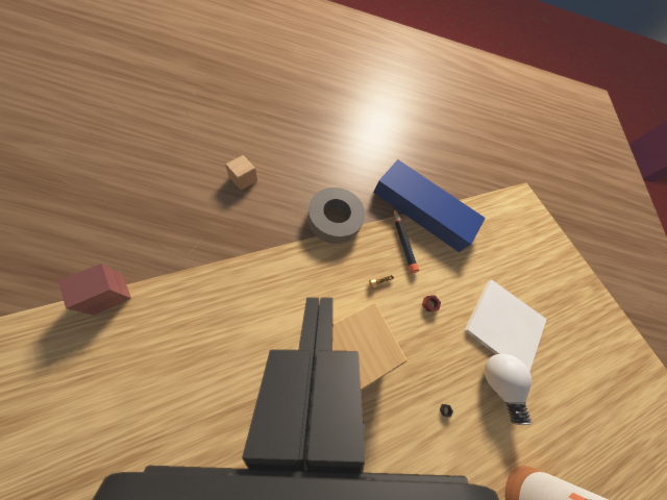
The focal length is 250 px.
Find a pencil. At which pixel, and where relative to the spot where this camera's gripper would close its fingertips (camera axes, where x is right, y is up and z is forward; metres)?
(405,244), offset (0.091, 0.038, 0.161)

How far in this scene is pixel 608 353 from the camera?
0.290 metres

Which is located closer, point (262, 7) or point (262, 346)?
point (262, 346)

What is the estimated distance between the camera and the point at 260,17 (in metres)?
0.450

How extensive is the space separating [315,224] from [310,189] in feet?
0.213

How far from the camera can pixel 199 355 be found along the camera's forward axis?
0.225 meters

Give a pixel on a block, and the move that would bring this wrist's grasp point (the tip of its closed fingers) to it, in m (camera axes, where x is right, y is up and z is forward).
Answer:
[369, 343], offset (0.035, -0.043, 0.068)

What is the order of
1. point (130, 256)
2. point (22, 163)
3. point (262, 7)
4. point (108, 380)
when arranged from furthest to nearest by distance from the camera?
point (262, 7), point (22, 163), point (130, 256), point (108, 380)

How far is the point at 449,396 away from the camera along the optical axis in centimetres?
24.4

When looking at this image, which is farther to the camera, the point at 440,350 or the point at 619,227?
the point at 619,227

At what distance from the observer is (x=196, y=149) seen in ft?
1.032

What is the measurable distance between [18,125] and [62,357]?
27.9 centimetres

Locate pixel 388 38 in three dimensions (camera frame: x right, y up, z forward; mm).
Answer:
(105, 408, 489)

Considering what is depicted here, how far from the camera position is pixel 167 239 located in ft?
0.865

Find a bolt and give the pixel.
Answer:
(378, 281)

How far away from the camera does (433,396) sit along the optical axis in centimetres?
24.2

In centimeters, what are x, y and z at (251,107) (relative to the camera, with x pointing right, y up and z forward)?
(-11.5, 20.0, 35.8)

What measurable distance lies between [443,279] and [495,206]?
149 millimetres

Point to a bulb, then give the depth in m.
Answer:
(511,384), 0.226 m

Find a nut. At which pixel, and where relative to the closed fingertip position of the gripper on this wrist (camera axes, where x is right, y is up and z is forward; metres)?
(435, 302), offset (0.118, -0.026, 0.144)

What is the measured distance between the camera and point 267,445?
0.246 feet

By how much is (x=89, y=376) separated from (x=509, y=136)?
612 mm
